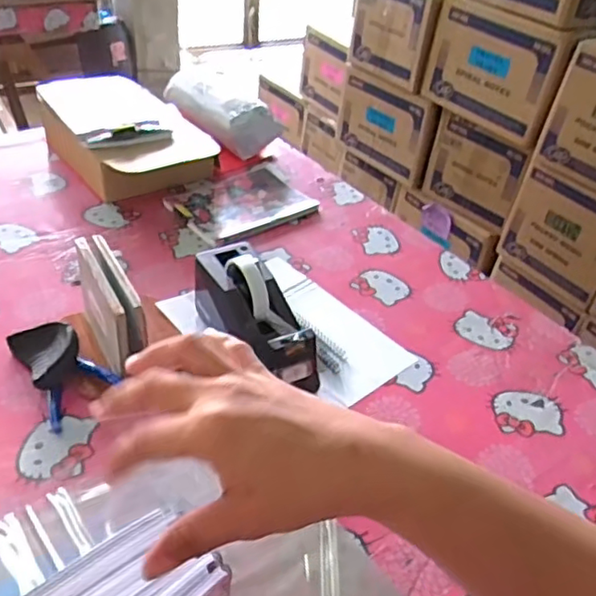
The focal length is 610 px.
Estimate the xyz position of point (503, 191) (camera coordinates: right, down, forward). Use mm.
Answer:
(604, -313, 1792)

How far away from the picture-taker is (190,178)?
105.6 cm

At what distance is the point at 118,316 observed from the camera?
24.94 inches

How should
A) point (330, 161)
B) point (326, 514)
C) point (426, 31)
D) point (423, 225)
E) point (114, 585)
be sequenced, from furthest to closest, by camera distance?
point (330, 161)
point (423, 225)
point (426, 31)
point (114, 585)
point (326, 514)

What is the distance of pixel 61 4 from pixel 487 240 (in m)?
1.490

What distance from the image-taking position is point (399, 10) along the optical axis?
1828mm

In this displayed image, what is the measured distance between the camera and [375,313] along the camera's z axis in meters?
0.848

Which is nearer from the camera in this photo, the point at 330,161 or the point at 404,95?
the point at 404,95

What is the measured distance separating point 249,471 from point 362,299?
617 millimetres

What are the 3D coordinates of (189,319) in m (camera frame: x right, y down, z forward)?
(-0.142, 0.028, 0.797)

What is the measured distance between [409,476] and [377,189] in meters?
1.988

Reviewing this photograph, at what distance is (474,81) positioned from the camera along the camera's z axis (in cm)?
171.1

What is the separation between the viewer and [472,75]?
67.51 inches

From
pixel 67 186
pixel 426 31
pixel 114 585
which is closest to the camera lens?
pixel 114 585

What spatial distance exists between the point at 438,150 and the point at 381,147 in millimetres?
232

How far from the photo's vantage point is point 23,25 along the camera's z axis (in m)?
1.827

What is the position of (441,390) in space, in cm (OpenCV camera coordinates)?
(17.4, 11.3, 74.0)

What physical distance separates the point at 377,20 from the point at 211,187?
3.772 feet

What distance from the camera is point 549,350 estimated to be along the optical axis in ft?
2.703

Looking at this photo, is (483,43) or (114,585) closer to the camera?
(114,585)

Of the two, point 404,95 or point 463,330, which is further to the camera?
point 404,95

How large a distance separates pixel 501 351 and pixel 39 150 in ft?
2.940

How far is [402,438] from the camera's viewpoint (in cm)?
28.7
